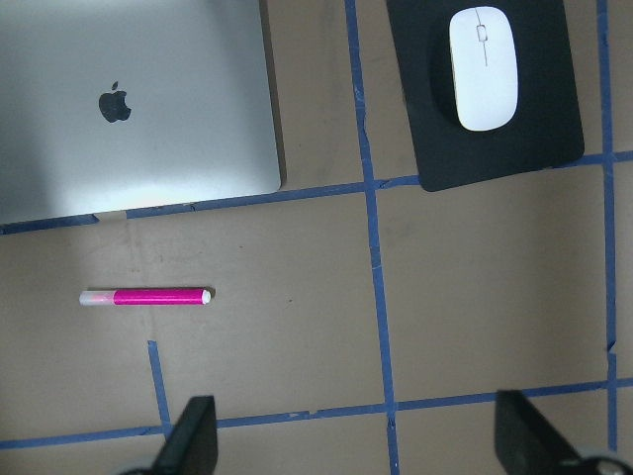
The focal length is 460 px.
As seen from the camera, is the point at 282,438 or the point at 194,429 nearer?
the point at 194,429

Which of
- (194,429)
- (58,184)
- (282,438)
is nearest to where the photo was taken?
(194,429)

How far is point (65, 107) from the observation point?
44.8 centimetres

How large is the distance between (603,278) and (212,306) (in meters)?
0.407

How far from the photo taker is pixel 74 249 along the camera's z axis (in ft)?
1.568

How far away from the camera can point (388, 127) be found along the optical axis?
45.3 centimetres

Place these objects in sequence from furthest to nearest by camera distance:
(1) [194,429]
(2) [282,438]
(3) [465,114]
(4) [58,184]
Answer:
1. (2) [282,438]
2. (4) [58,184]
3. (3) [465,114]
4. (1) [194,429]

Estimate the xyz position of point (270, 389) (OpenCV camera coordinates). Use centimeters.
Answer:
(-5.2, 16.4, 49.6)

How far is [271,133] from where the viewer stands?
0.447 meters

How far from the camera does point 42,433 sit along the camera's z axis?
51.0cm

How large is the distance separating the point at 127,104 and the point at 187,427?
1.310 ft

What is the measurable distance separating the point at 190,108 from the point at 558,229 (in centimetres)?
38.6

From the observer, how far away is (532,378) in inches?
19.27

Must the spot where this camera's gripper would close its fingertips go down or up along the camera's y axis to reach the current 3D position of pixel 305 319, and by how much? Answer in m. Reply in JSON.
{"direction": "down", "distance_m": 0.028}

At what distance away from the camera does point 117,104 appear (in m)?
0.447

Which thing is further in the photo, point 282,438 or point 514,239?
point 282,438

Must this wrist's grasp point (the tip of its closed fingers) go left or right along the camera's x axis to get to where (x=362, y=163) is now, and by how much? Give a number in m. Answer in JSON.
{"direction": "right", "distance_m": 0.032}

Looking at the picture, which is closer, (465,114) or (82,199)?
(465,114)

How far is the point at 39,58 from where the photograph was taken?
17.38 inches

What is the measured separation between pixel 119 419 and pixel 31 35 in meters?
0.404

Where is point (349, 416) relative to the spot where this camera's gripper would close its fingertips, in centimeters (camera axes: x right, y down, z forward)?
(2.2, 13.6, 33.8)

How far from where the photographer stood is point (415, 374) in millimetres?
491

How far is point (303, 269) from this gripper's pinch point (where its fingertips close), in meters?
0.318

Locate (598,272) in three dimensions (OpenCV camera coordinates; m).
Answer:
(0.288, 0.036, 0.471)

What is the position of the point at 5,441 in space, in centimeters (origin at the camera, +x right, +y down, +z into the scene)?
(-35.2, 22.9, 51.2)

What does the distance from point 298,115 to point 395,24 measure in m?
0.125

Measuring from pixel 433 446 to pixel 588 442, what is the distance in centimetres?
17.0
